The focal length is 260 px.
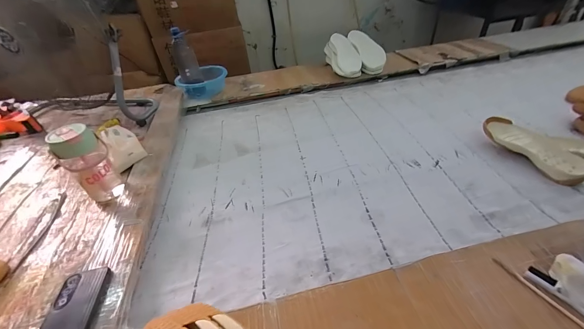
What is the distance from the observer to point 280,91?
1.117 metres

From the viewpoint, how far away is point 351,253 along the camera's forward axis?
0.529 meters

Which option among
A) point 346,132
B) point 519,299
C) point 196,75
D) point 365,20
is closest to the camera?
point 519,299

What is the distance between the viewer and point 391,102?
1020 millimetres

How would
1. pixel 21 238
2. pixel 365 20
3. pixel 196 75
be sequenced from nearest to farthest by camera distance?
pixel 21 238, pixel 196 75, pixel 365 20

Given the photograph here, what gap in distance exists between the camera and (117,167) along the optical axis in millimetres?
707

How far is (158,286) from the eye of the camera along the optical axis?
52.0cm

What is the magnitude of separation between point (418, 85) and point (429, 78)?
0.355ft

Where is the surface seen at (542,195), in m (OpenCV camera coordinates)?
(0.574, 0.071, 0.598)

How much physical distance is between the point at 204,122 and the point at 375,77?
78.4 cm

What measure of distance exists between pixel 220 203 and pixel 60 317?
349 mm

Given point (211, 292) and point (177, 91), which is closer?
point (211, 292)

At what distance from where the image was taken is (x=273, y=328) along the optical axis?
0.406 meters

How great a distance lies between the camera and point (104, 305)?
44.4cm

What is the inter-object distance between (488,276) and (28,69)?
7.609 feet

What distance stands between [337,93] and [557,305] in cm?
92.1

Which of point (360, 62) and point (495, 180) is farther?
point (360, 62)

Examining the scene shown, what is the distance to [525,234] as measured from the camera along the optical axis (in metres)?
0.495

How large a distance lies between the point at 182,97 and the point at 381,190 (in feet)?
2.906

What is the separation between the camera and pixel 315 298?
440 mm

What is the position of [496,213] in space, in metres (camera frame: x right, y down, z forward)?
(0.448, 0.107, 0.572)

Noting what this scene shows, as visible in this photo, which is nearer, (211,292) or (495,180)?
(211,292)

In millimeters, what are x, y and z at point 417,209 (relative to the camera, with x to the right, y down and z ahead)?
(291, 104, 603)
